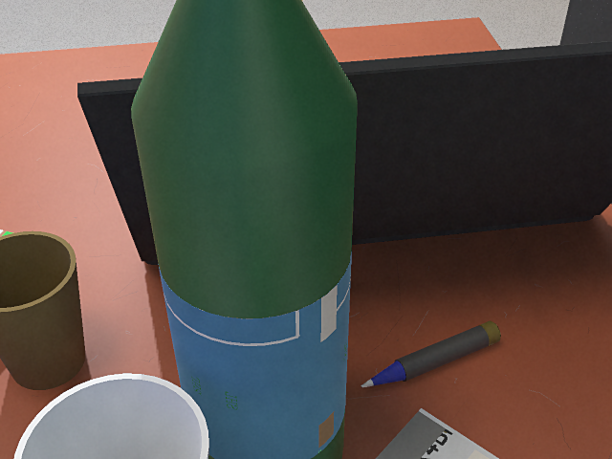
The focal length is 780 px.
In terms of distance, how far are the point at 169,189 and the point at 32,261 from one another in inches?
9.13

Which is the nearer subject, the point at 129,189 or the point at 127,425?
the point at 127,425

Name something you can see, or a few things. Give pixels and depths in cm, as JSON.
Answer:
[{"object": "marker", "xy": [438, 354], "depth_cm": 48.8}]

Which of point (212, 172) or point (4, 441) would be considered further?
point (4, 441)

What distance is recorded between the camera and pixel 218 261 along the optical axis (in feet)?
0.990

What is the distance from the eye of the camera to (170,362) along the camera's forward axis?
1.647ft

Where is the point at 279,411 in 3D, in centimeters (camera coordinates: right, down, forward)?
(-1.2, 8.6, 36.5)

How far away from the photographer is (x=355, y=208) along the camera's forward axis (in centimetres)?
52.8

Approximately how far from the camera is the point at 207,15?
0.856ft

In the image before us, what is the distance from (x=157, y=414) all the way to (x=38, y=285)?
0.172m

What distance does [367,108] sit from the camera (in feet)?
1.349

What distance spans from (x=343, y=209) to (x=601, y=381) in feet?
0.869

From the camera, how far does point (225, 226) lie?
0.948 ft

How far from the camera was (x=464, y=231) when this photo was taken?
23.28 inches

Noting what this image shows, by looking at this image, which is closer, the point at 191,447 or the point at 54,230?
the point at 191,447

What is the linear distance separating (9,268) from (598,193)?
1.330ft

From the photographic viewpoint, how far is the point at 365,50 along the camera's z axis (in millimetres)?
817

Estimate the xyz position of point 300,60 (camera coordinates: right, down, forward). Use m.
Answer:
(-0.002, -0.059, 0.271)
